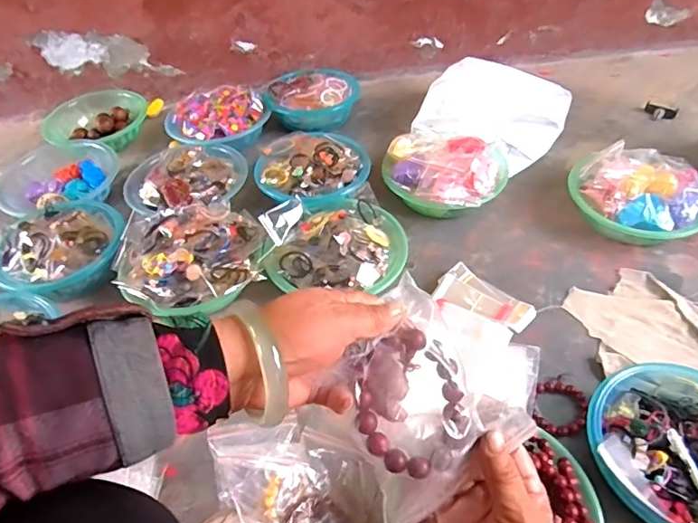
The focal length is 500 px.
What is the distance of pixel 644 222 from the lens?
85.9cm

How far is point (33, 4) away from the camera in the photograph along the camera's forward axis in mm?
1130

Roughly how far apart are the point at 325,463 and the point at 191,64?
1.047 m

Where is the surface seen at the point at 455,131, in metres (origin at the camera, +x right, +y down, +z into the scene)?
(0.226, -0.276, 1.070)

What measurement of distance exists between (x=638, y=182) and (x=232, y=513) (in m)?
0.819

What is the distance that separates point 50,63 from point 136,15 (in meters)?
0.262

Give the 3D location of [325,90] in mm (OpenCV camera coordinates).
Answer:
(-55, -406, 1201)

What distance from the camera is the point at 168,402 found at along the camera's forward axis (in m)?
0.259

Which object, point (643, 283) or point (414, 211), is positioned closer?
point (643, 283)

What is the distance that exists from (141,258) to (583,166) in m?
0.831

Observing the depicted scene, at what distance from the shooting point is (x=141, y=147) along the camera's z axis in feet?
4.037

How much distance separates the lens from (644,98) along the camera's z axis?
1.245 m

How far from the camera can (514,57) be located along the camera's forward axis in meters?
1.386

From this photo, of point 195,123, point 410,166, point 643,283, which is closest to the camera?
point 643,283

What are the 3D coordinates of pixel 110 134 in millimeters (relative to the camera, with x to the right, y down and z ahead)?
(-575, -306, 1220)

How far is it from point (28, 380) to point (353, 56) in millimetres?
1252

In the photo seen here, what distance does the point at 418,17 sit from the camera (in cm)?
127.8

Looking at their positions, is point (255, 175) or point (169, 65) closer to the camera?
point (255, 175)

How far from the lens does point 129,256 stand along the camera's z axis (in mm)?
851

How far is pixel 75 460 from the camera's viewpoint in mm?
249

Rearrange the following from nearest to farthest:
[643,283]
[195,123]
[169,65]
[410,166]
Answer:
[643,283]
[410,166]
[195,123]
[169,65]

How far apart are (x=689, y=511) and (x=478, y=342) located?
0.322m

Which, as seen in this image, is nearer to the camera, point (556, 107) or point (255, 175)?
point (255, 175)
